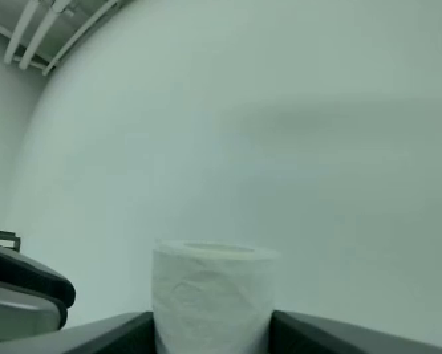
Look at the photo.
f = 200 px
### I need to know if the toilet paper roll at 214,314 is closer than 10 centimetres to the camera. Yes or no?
Yes.

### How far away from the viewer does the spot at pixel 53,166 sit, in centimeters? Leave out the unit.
59.2

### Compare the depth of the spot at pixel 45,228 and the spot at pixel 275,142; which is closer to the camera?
spot at pixel 275,142

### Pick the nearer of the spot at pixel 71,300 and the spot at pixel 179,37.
spot at pixel 71,300

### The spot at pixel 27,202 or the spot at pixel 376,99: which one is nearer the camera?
spot at pixel 376,99

